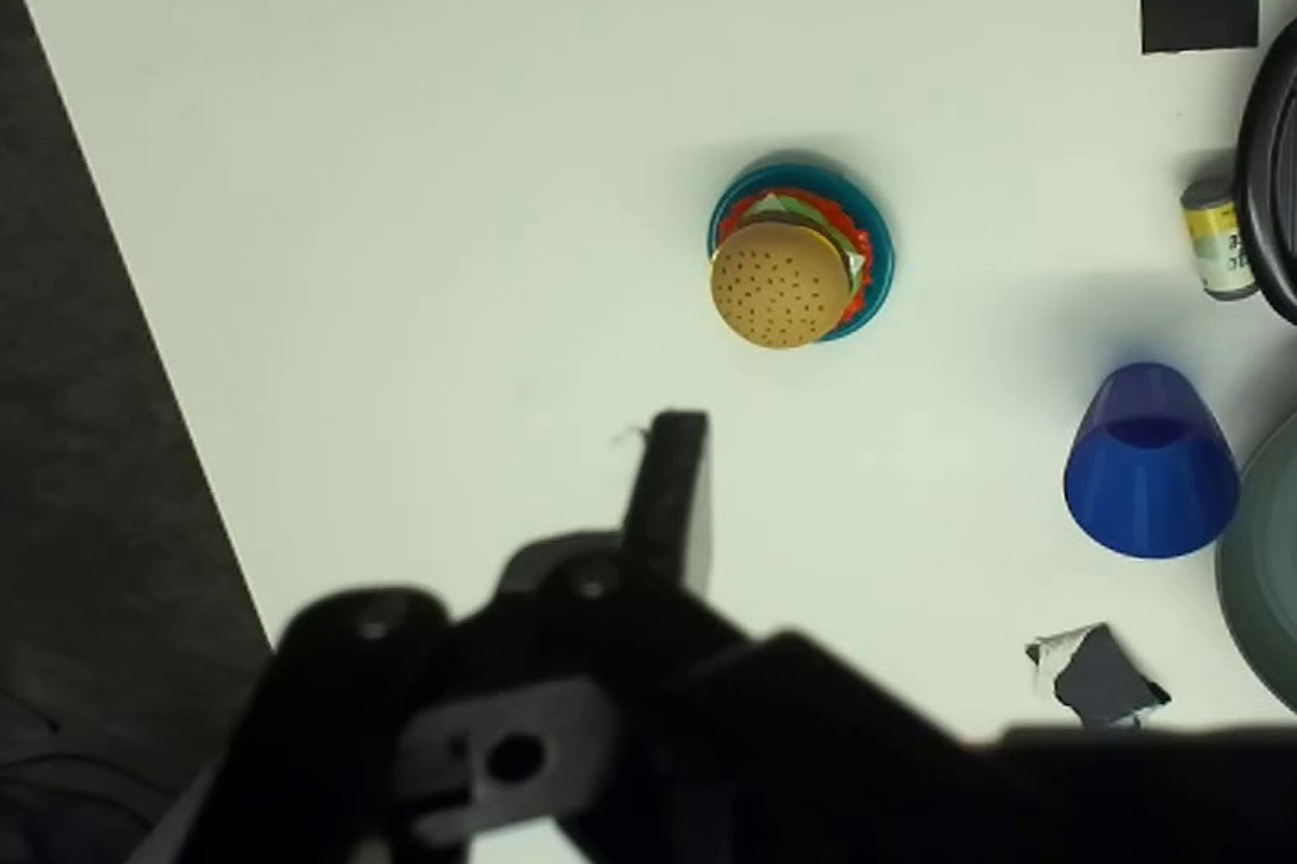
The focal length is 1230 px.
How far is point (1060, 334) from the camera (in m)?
0.639
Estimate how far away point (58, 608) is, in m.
2.220
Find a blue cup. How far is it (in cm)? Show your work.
Location: (1151, 465)
Edge pixels: (1116, 551), (1195, 393)
Size in pixels = √((1195 − 1116)² + (551 − 393)²) = 177 px
True size ≈ 8.4 cm
Depth = focal length × true size / size in pixels = 1230 × 8.4 / 177 = 58.4 cm
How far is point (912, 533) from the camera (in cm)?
71.1
